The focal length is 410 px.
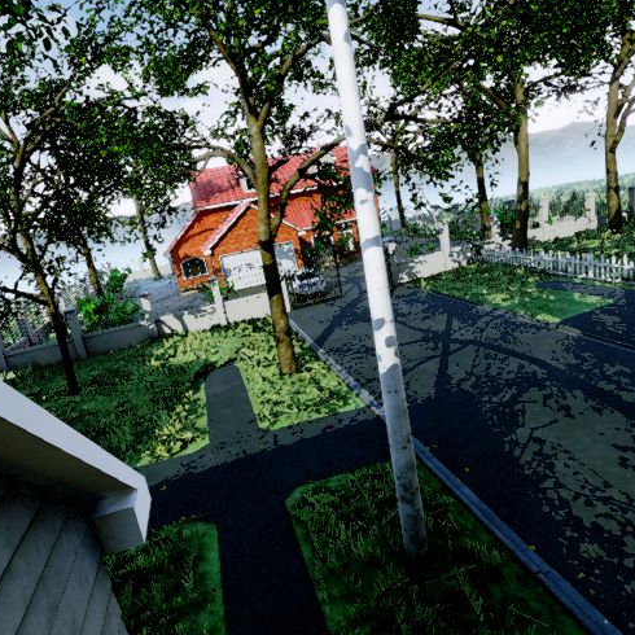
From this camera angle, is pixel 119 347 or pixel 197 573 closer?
pixel 197 573

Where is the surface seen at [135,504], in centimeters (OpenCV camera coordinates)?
(-127, 129, 289)

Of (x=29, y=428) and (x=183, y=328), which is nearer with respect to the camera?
(x=29, y=428)

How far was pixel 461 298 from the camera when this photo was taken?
18.3m

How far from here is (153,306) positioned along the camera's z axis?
29500 millimetres

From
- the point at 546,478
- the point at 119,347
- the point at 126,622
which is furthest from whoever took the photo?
the point at 119,347

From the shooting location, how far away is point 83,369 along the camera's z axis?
16.9 m

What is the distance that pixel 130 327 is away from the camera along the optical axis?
1925 centimetres

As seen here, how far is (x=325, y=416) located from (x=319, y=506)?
3134 mm

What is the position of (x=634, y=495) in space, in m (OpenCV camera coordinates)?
(4.85, 2.71, 6.89)

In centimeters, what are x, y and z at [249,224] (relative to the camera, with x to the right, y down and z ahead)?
(-463, -627, 2723)

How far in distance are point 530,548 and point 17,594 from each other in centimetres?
651

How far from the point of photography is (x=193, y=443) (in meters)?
10.1

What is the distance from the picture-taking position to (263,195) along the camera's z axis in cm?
1199

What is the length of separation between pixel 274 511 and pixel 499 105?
22.3 meters

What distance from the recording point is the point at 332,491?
786cm

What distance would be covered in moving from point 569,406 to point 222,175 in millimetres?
31937

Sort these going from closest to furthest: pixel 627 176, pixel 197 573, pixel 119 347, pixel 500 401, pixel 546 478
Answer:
1. pixel 197 573
2. pixel 546 478
3. pixel 500 401
4. pixel 119 347
5. pixel 627 176

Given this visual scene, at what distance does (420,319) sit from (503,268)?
7.64 metres

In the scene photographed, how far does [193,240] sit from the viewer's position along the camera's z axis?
3203cm

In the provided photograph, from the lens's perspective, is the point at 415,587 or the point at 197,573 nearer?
the point at 415,587

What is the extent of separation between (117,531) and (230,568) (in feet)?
14.3

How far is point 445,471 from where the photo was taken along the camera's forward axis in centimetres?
811
